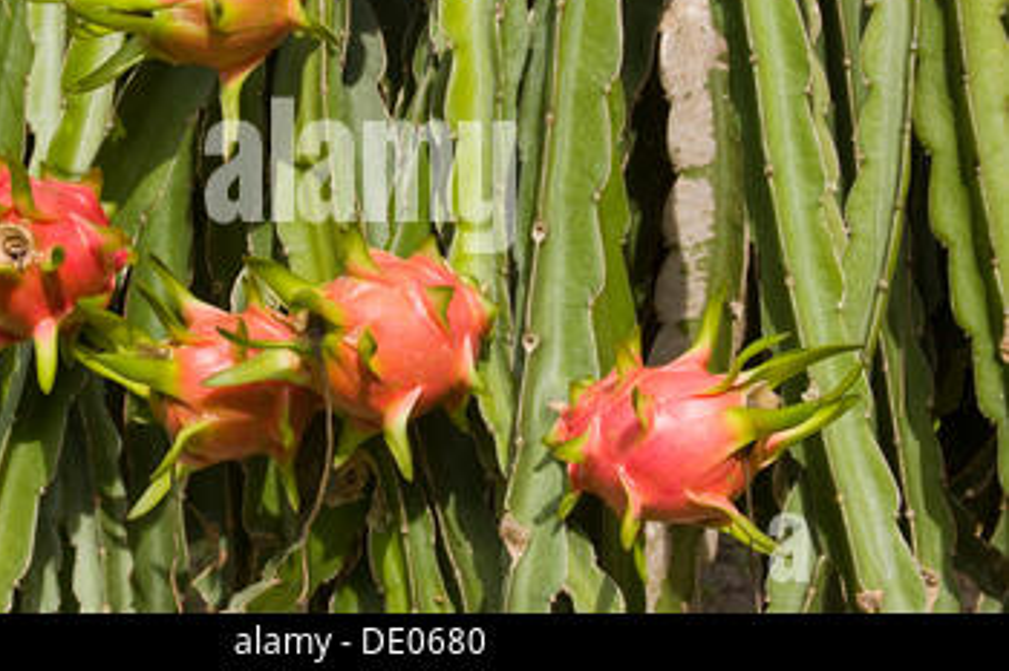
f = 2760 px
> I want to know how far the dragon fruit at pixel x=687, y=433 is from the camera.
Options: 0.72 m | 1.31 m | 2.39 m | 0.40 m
1.31 m
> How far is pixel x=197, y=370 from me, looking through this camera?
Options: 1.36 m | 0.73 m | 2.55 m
1.36 m
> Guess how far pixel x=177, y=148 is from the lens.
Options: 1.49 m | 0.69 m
1.49 m
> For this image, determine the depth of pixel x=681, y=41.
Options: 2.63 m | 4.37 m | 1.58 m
1.58 m
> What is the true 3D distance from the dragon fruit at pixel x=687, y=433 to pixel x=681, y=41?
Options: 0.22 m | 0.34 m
0.34 m
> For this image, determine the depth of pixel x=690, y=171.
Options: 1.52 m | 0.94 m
1.52 m
